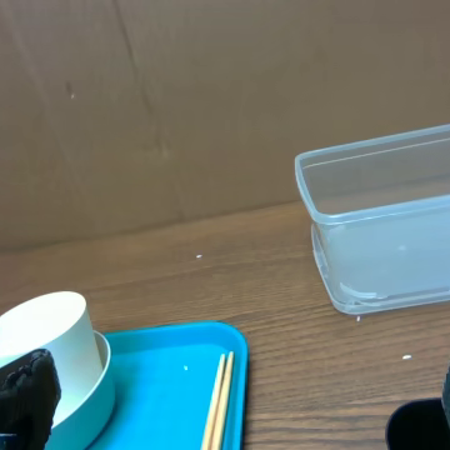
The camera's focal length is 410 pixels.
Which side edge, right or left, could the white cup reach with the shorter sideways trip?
left
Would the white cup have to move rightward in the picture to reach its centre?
yes
